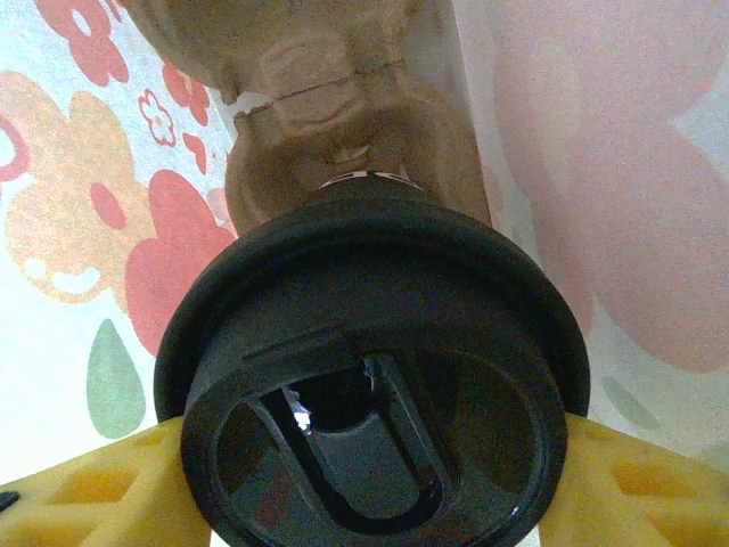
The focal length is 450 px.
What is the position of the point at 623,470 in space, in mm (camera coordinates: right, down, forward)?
(41, 31, 70)

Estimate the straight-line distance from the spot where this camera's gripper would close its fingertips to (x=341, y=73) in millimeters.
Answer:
112

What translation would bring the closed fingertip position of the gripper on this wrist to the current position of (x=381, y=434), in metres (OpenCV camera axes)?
(0.001, -0.009, -0.019)

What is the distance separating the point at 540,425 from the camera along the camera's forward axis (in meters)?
0.073

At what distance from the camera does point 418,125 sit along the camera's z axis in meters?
0.150

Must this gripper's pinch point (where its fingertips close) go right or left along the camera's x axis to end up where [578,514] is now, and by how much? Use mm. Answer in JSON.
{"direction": "right", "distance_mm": 34}

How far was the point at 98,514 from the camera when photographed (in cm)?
6.0

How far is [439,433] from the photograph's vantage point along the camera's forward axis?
0.075 m

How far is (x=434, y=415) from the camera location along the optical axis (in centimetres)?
7.3

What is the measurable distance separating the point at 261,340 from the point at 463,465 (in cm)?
4.2

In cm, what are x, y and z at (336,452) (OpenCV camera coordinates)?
(-0.5, 3.1, 7.6)

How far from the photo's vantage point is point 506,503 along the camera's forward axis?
0.270 feet

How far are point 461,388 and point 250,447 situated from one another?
0.038 meters

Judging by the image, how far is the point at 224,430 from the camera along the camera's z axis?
0.074 m

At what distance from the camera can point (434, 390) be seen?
74 mm

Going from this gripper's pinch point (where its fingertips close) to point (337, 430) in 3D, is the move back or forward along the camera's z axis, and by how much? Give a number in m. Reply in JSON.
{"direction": "back", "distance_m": 0.019}

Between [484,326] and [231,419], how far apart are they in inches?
1.73

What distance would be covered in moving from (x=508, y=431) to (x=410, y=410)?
0.71 inches

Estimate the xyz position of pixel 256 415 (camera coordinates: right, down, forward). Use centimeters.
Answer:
(-1.8, 2.4, 7.4)

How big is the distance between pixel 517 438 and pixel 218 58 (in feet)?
0.461

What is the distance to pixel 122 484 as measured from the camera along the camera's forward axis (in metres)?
0.069
